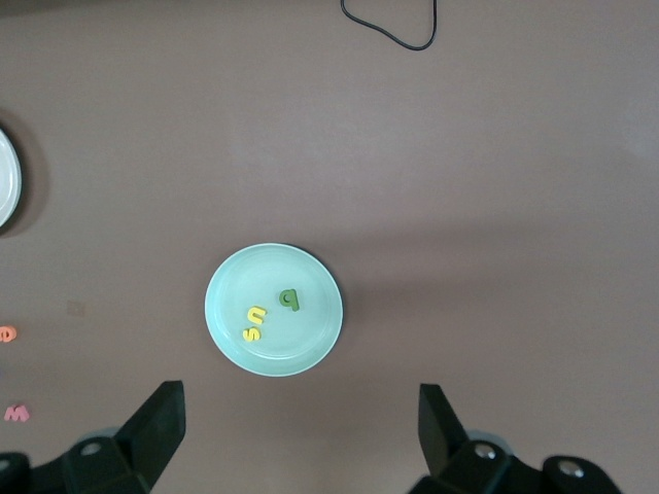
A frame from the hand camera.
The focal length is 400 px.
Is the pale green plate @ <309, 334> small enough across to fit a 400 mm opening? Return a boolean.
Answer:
true
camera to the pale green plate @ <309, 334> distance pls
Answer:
59 cm, roughly.
